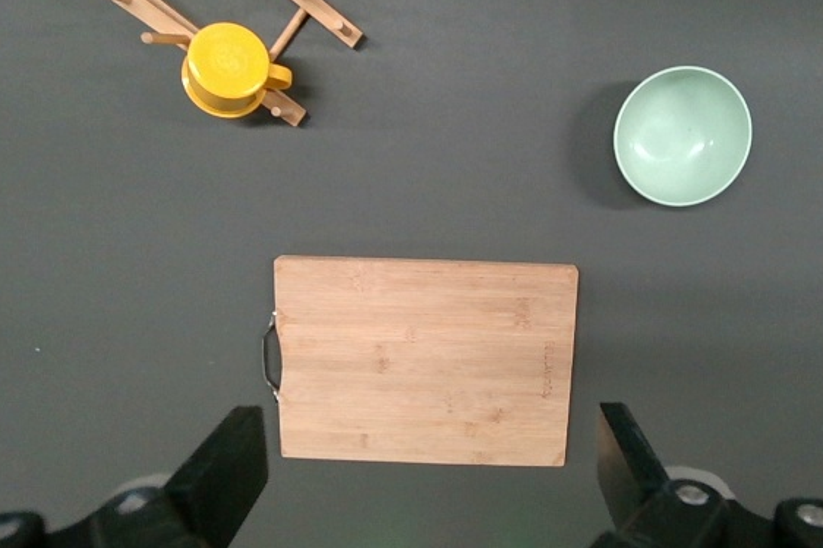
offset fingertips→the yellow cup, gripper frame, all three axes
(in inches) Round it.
Left: 8 in / up: 7 in / forward: 13 in.
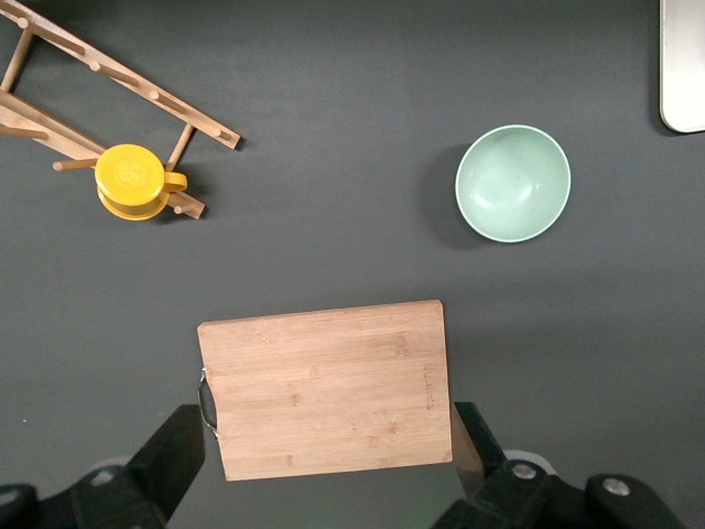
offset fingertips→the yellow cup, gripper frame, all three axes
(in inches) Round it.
Left: 9 in / up: 5 in / forward: 12 in.
